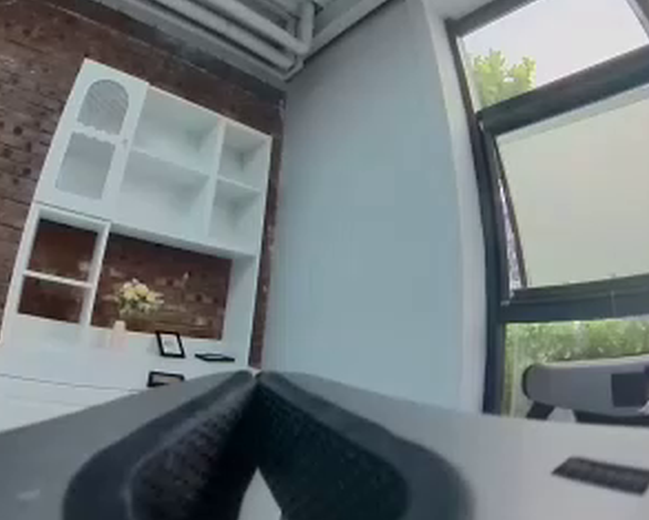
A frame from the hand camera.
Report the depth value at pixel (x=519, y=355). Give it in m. 1.34
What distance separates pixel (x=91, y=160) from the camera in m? 1.02
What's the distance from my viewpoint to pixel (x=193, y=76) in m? 1.66
